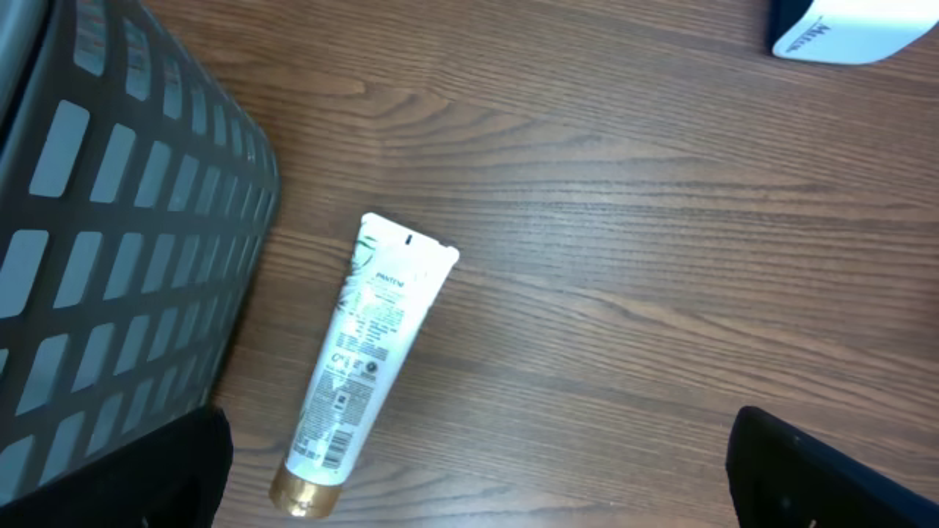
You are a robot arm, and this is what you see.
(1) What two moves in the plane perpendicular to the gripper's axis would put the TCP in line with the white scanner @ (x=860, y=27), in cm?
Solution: Translate 26.7 cm right and 7.6 cm up.
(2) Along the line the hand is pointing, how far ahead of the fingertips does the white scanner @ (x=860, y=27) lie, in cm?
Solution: Around 29.3 cm to go.
